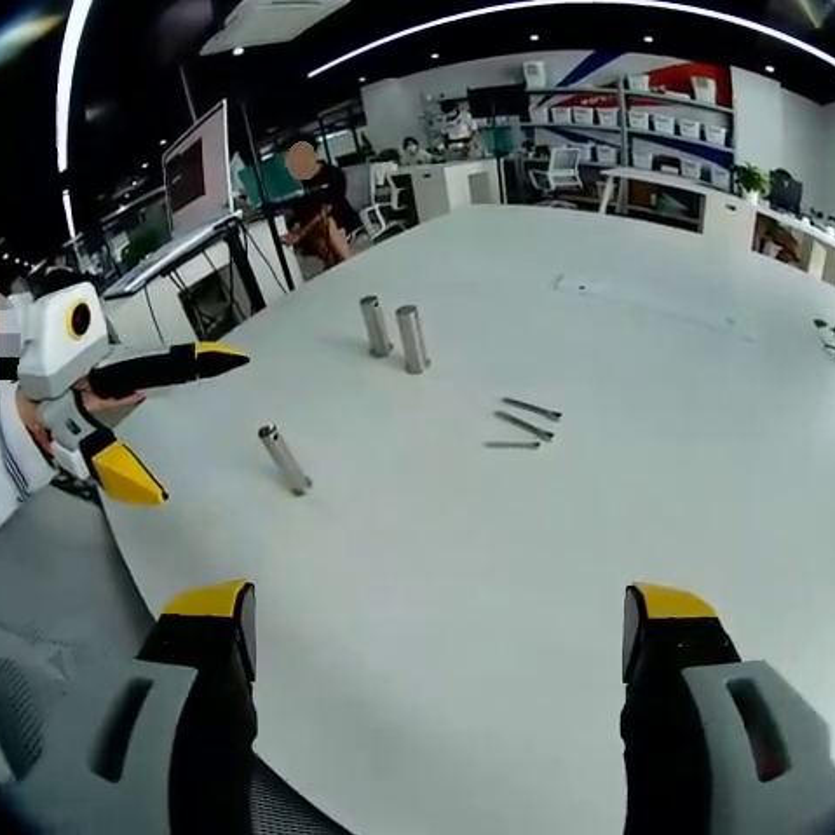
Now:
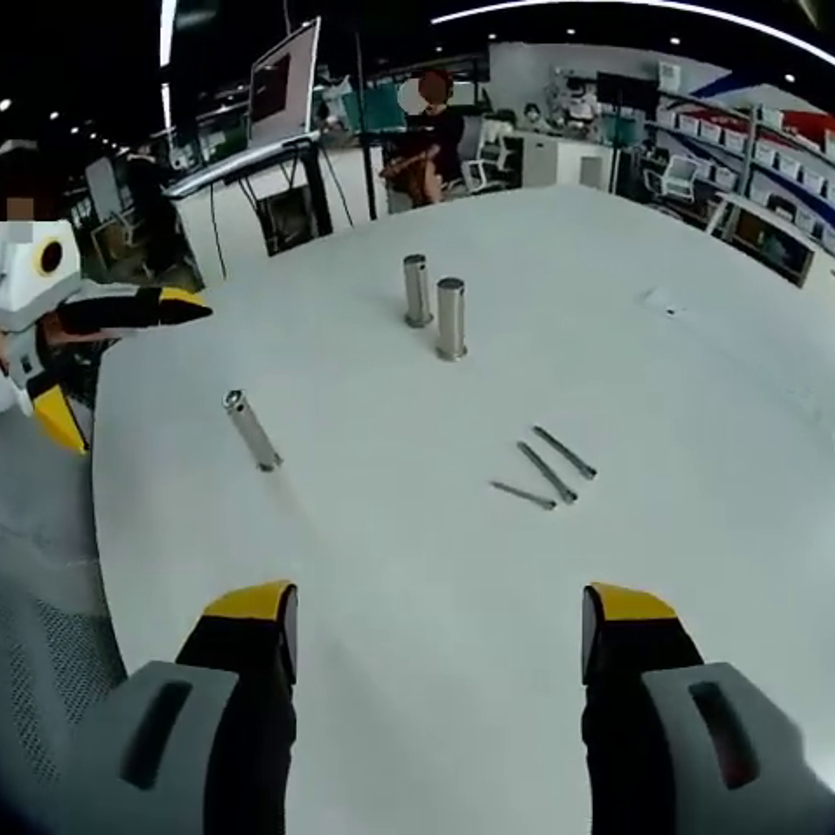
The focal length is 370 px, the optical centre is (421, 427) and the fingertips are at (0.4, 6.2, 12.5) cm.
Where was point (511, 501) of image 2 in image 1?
[501, 453]
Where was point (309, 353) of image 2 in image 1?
[302, 396]
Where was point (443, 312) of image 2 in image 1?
[405, 335]
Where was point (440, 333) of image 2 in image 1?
[405, 353]
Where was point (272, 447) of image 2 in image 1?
[302, 471]
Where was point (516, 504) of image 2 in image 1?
[509, 453]
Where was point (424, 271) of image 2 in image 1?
[378, 308]
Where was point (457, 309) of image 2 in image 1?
[416, 329]
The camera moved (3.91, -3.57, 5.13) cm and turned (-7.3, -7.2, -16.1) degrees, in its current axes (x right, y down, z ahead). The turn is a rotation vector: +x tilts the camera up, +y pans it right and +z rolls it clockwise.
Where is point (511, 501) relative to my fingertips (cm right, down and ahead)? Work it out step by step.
In image 1: (501, 453)
Lens distortion: small
Corrected for the turn = (501, 453) rotated by (7.3, 7.2, 16.1) degrees = (546, 435)
Parallax in y = 435 - 501 = -66 px
Pixels from centre = 435 - 427 = 8 px
Depth = (focal length * move down - pixels from centre * move ahead) / parallax = (370 * (-3.57) - 8 * 5.13) / (-66) = (-1320.9 - 41.04) / (-66) = -1361.94 / (-66) = 20.6 cm
Right of the camera ≈ 5.2 cm
Down from the camera ≈ 4.2 cm
From the fingertips = (right, down, depth) - fingertips = (5.2, 4.2, 20.6) - (0.4, 6.2, 12.5) = (4.8, -2.0, 8.1) cm
Between the fingers? no
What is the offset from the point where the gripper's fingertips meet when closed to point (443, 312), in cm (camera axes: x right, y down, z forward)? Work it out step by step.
In image 1: (405, 335)
Lens distortion: small
Corrected for the turn = (405, 335) rotated by (7.3, 7.2, 16.1) degrees = (486, 289)
Parallax in x = 486 - 443 = 43 px
Pixels from centre = 486 - 421 = 65 px
Depth = (focal length * move right - pixels from centre * move ahead) / parallax = (370 * 3.91 - 65 * 5.13) / 43 = (1446.7 - 333.45) / 43 = 1113.25 / 43 = 25.9 cm
Right of the camera ≈ 1.6 cm
Down from the camera ≈ -8.4 cm
From the fingertips = (right, down, depth) - fingertips = (1.6, -8.4, 25.9) - (0.4, 6.2, 12.5) = (1.2, -14.6, 13.4) cm
Between the fingers? no
